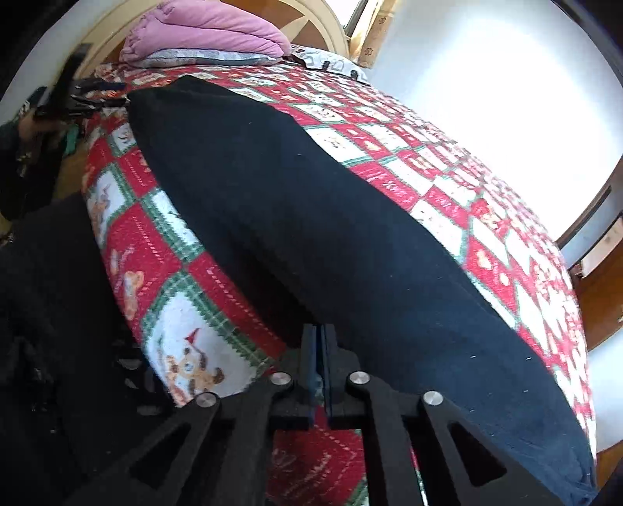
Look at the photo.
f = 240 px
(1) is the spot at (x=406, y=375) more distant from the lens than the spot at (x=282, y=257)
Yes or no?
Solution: No
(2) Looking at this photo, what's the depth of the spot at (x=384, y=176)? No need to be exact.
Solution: Measured from the camera, the spot at (x=384, y=176) is 29 centimeters away.
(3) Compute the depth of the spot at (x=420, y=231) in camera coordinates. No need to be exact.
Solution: The camera sees the spot at (x=420, y=231) at a depth of 20 centimeters.
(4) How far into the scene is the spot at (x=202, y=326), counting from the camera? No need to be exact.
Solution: The distance between the lens and the spot at (x=202, y=326) is 13 centimeters.
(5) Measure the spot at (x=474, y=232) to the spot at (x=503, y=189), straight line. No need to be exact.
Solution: The direct distance between the spot at (x=474, y=232) and the spot at (x=503, y=189) works out to 82 centimeters.
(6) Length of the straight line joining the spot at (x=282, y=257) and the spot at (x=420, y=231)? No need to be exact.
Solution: Measured in 3D, the distance from the spot at (x=282, y=257) to the spot at (x=420, y=231) is 13 centimeters.
